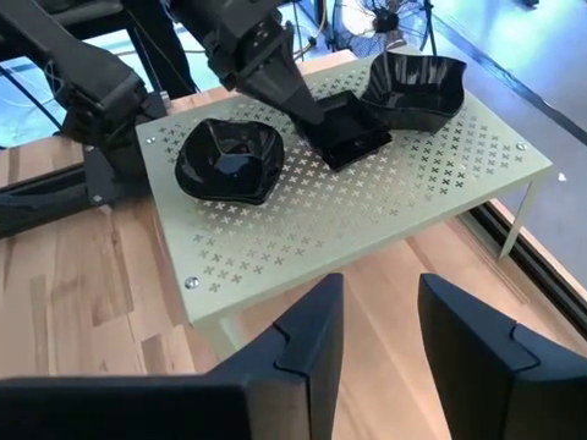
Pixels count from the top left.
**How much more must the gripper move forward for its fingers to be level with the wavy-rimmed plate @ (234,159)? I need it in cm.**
About 22.6 cm.

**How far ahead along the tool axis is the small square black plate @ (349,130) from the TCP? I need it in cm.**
Approximately 25.9 cm.

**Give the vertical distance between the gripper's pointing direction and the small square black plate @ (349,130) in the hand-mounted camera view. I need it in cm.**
Shift 0.8 cm up to line up.

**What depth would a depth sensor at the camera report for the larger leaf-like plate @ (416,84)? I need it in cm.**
That's 38.2 cm.

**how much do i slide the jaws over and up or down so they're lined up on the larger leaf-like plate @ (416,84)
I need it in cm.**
Just 5.3 cm to the right and 4.4 cm up.

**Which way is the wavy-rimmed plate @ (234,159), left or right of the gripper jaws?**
Easy: left.

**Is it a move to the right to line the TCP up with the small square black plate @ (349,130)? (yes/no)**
no

